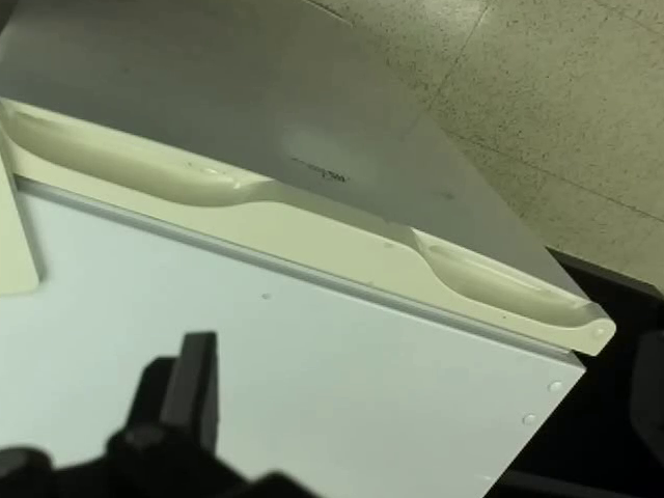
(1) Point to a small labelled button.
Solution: I can't answer that: there isn't a small labelled button in the photo.
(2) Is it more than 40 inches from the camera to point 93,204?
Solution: No
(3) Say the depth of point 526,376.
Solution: The distance from the camera to point 526,376 is 21.3 inches.
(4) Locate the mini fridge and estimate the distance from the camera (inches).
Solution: 344,400, 20.9 inches
